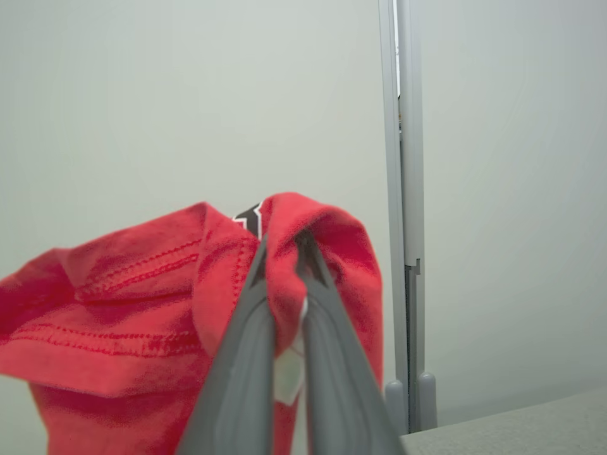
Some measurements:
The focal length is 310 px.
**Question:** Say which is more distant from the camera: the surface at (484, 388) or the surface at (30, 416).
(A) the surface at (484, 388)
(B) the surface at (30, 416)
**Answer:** (A) the surface at (484, 388)

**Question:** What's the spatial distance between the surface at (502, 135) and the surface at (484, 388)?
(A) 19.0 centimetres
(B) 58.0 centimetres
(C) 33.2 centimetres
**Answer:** (B) 58.0 centimetres

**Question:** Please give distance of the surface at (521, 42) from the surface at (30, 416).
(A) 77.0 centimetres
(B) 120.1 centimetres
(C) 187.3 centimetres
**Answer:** (B) 120.1 centimetres

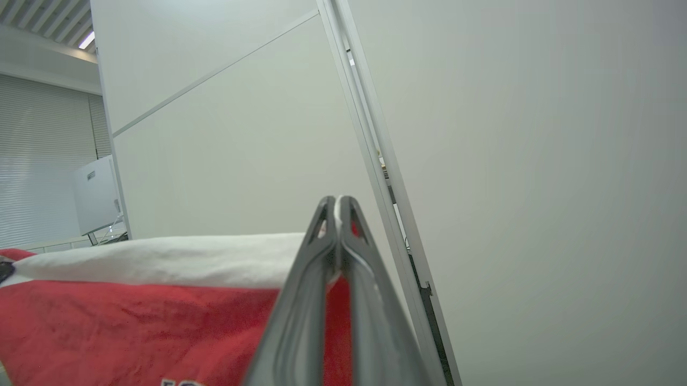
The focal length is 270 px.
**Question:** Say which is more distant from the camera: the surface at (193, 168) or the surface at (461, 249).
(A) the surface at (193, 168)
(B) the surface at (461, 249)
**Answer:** (A) the surface at (193, 168)

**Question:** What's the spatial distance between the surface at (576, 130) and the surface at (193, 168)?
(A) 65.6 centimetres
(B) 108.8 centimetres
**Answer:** (B) 108.8 centimetres

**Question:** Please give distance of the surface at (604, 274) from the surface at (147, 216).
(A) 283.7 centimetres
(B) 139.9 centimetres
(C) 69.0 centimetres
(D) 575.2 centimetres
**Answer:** (B) 139.9 centimetres

